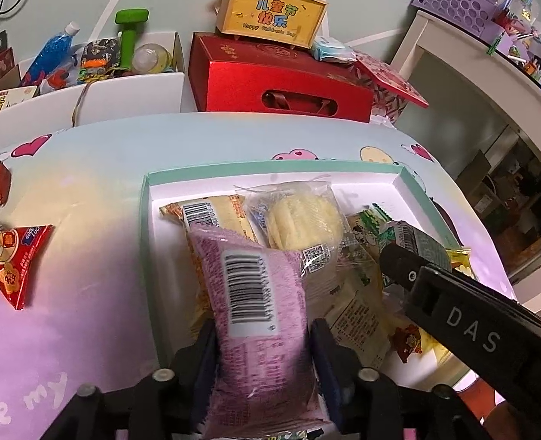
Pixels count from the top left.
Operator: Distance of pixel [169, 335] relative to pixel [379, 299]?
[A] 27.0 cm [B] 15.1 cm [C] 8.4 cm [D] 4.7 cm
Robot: B
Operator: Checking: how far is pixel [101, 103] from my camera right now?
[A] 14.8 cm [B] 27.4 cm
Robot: B
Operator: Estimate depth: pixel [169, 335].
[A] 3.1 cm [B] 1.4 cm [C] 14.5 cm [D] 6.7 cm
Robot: C
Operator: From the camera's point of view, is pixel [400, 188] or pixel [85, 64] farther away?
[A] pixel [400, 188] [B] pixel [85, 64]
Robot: B
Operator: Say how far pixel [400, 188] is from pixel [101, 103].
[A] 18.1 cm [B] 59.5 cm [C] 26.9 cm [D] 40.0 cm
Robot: D
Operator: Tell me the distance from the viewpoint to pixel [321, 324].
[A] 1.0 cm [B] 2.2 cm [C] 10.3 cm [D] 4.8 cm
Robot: C
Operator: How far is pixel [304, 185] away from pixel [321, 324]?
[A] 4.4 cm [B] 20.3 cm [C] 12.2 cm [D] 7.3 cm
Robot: C
